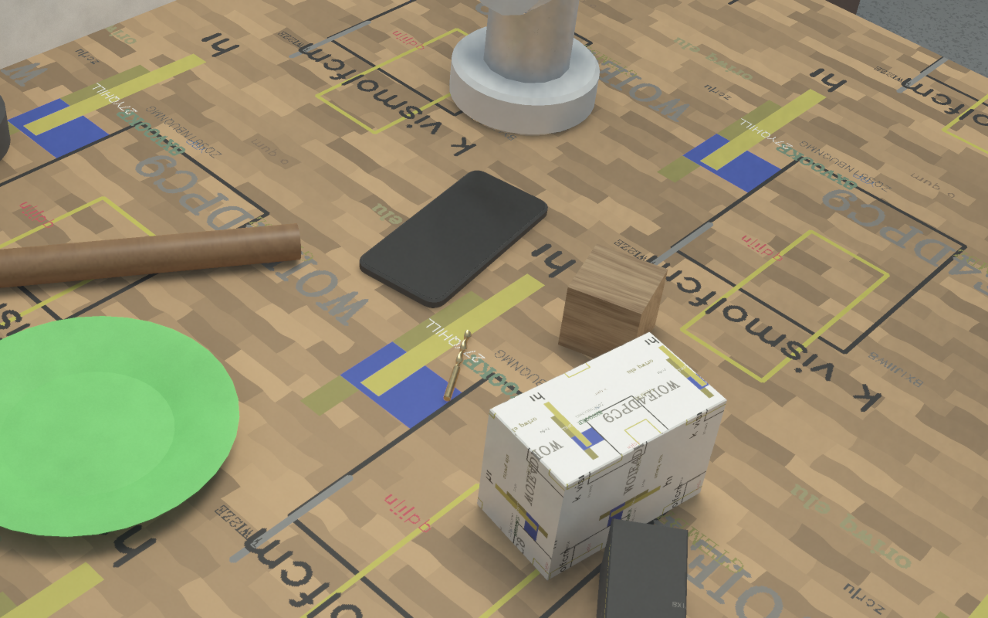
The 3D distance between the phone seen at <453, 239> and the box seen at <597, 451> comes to 28.1 centimetres.
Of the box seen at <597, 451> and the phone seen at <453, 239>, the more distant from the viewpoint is the phone.
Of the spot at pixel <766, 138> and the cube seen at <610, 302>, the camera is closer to the cube seen at <610, 302>.
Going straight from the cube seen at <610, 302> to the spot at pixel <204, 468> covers 27.2 centimetres.
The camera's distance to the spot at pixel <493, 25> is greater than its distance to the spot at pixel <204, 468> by 28.1 centimetres.
